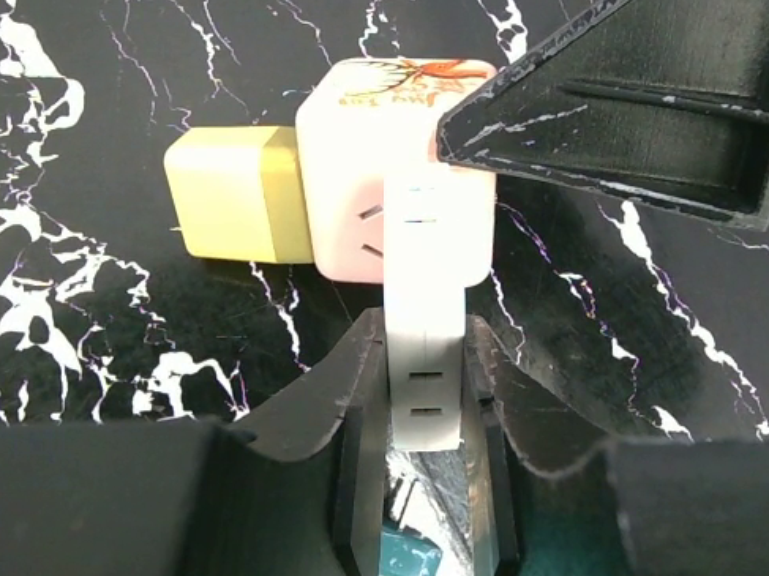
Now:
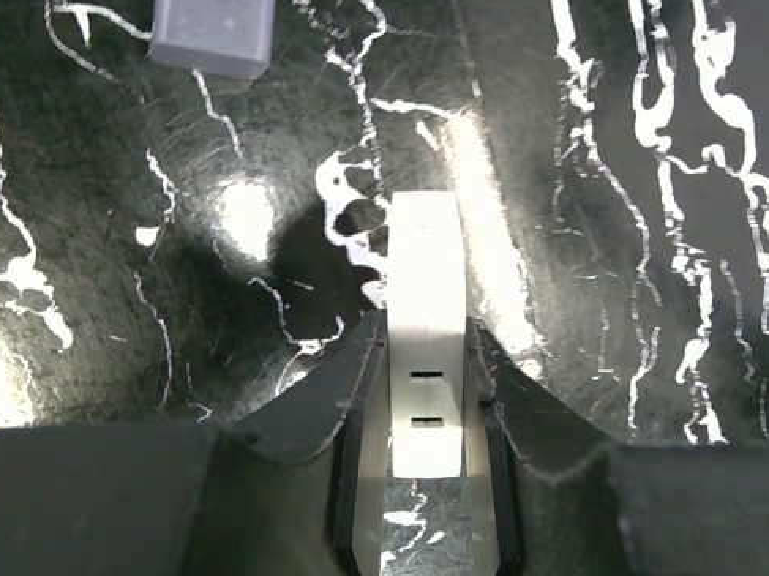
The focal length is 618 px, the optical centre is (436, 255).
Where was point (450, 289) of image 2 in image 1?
moved
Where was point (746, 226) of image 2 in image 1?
out of view
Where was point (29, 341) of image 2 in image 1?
out of view
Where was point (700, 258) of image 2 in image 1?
out of view
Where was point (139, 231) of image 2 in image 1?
out of view
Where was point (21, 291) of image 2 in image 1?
out of view
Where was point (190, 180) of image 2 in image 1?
out of view
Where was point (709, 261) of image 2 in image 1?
out of view
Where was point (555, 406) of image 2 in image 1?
on the gripper
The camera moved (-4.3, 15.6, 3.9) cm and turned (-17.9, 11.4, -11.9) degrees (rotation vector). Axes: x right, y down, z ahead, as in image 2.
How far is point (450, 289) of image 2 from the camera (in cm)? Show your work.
In image 1: it moved, so can't triangulate
Depth by eye: about 12.8 cm
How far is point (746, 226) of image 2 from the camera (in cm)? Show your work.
In image 1: out of view, so can't triangulate
Depth by eye: about 27.4 cm
